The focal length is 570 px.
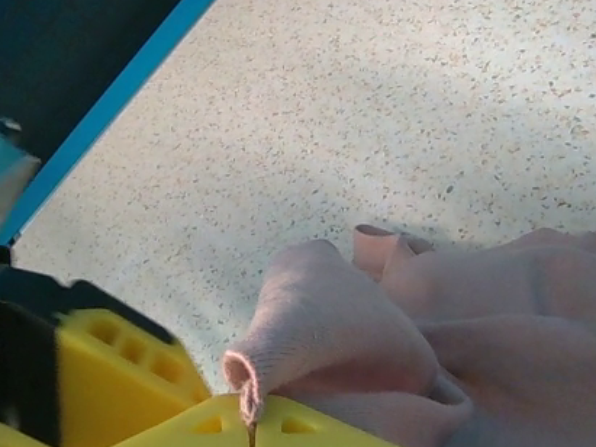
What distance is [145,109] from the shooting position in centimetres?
58.2

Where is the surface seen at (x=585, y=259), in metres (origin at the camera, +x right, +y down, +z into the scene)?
(0.126, 0.016, 0.262)

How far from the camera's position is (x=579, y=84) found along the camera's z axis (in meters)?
0.337

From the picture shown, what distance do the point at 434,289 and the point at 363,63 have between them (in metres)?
0.229

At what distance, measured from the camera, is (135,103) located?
598mm

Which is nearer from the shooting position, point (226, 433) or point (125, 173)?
point (226, 433)

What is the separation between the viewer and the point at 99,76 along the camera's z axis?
0.666 m

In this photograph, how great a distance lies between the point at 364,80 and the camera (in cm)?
43.2

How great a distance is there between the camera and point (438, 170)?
0.357 metres

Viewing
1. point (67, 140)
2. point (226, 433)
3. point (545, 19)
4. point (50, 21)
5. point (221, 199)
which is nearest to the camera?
point (226, 433)

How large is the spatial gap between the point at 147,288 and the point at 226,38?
0.274m

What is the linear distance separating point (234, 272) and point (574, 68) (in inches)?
9.75

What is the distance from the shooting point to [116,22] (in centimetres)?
65.5

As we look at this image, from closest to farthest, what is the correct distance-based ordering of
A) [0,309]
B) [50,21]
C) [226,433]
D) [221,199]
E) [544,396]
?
[226,433] → [0,309] → [544,396] → [221,199] → [50,21]

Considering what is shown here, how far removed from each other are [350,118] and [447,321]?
19.8 cm

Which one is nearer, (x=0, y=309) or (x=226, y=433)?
(x=226, y=433)

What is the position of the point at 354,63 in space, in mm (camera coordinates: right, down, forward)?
(43, -126, 448)

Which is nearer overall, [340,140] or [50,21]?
[340,140]

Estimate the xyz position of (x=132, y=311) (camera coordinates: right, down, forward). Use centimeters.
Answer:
(-5.5, 2.9, 18.4)

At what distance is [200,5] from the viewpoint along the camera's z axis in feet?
2.108

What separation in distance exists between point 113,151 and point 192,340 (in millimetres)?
268

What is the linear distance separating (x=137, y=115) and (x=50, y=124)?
5.70 inches

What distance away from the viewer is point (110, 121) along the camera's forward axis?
62.6cm
